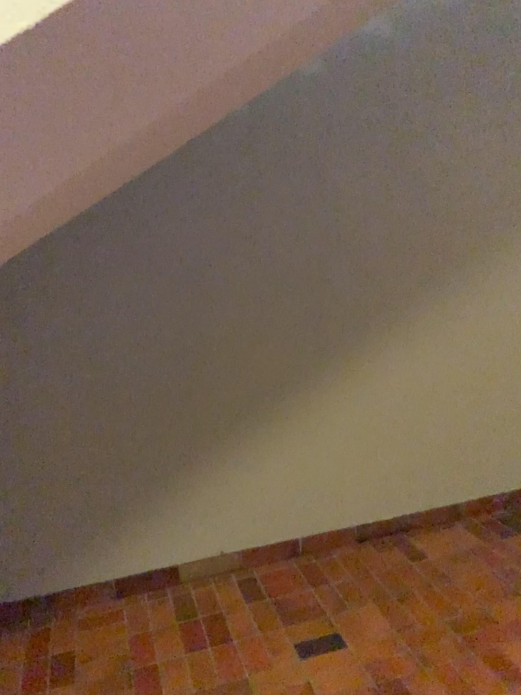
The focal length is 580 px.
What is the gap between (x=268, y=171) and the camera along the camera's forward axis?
2.58 m

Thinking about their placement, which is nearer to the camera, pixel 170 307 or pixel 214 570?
pixel 170 307

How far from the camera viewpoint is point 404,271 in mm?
2854

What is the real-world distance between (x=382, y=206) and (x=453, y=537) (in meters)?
1.69

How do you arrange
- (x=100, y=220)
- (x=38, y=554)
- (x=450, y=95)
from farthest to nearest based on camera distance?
(x=450, y=95) > (x=38, y=554) > (x=100, y=220)

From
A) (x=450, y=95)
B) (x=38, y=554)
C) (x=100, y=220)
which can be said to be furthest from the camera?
(x=450, y=95)

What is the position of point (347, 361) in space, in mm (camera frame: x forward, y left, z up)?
(2844, -431, -104)

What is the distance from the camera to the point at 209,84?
1.17 meters

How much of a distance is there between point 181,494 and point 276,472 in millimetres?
469

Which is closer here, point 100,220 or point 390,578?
point 100,220

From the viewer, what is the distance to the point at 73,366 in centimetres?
249

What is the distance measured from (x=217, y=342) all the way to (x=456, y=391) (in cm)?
130

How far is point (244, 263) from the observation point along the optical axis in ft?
8.60

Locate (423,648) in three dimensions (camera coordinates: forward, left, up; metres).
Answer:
(2.21, -0.62, -1.17)

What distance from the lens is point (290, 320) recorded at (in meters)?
2.73

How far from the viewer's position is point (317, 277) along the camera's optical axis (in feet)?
8.96

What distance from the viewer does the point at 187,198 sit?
2.50m

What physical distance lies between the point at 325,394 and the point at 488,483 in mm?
1135

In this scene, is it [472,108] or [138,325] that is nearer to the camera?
[138,325]

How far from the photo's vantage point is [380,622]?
2379 mm

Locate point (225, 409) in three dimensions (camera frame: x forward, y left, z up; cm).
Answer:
(271, 16, -33)

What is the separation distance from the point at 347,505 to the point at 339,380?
661 mm

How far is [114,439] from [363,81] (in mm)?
1961
